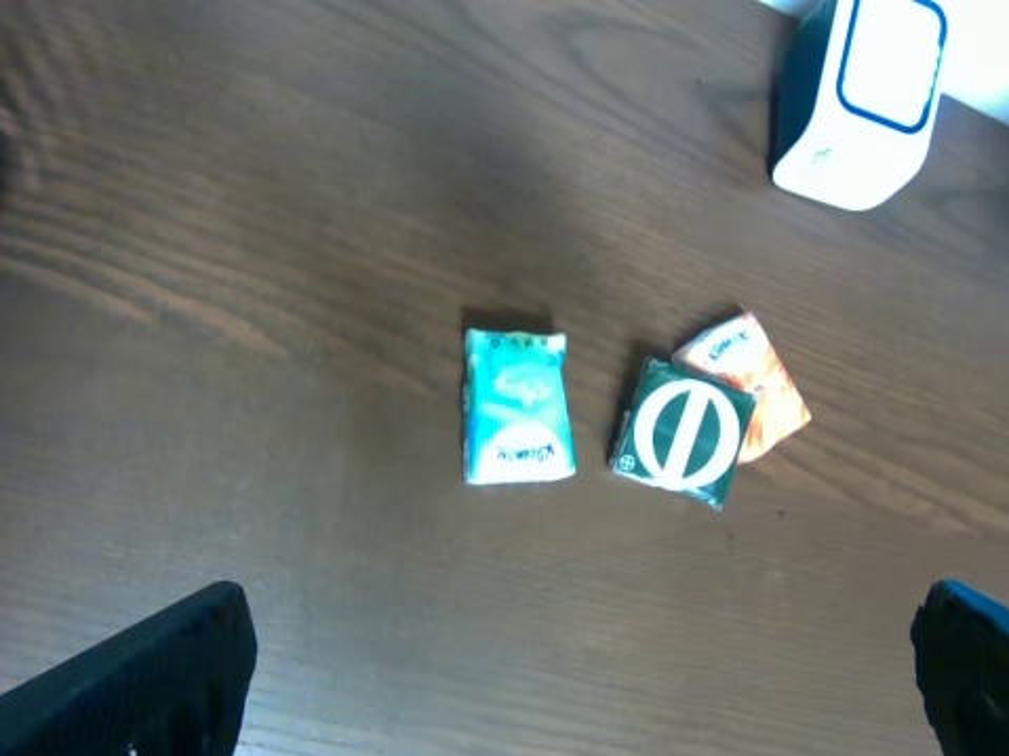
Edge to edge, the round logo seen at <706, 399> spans 56 millimetres.
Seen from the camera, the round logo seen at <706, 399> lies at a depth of 359 millimetres.
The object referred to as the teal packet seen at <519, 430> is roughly 72 millimetres long.
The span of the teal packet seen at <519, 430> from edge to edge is 49 millimetres.
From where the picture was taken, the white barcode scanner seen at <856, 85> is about 415 millimetres away.
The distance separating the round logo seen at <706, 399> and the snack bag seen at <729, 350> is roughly 45 millimetres.
